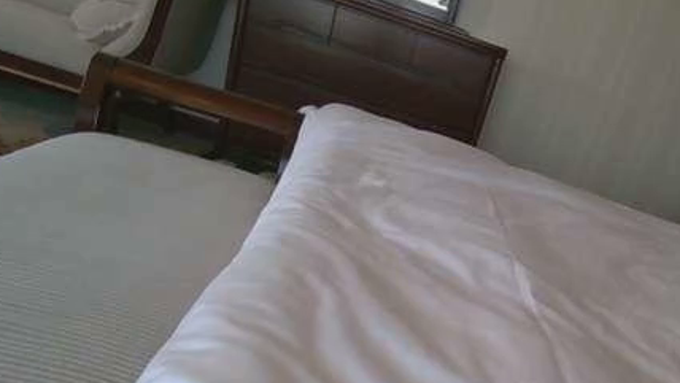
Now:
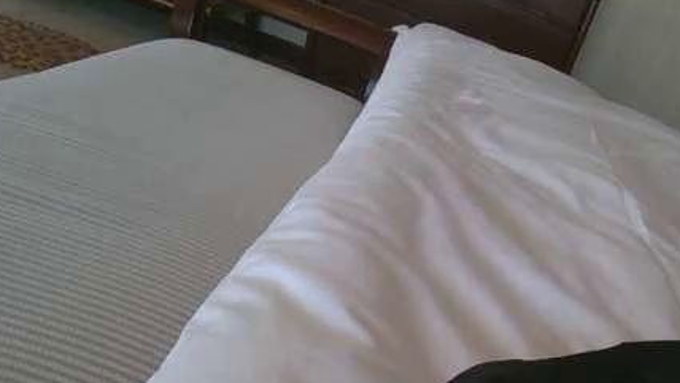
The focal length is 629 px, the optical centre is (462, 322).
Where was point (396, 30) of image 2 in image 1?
[303, 112]
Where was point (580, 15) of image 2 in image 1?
[484, 81]
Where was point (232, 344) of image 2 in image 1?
out of view
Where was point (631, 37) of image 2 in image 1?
[534, 97]
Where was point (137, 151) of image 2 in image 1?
[44, 256]
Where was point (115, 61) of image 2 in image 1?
[18, 162]
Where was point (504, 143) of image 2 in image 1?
[404, 224]
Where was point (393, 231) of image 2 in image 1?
[289, 331]
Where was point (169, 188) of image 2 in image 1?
[78, 291]
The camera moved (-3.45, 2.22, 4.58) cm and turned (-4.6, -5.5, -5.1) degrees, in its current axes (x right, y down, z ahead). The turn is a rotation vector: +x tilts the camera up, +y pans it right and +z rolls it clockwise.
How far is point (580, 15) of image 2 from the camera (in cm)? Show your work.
Match in image 1: (484, 81)
Lens distortion: small
Corrected for the turn = (484, 81) rotated by (4.6, 5.5, 5.1) degrees = (571, 24)
Shift in x = 571 − 580 = -9 px, too small to triangulate
Depth ≈ 266.1 cm
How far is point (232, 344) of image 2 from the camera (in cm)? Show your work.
Match in image 1: out of view, so can't triangulate
Depth ≈ 28.3 cm
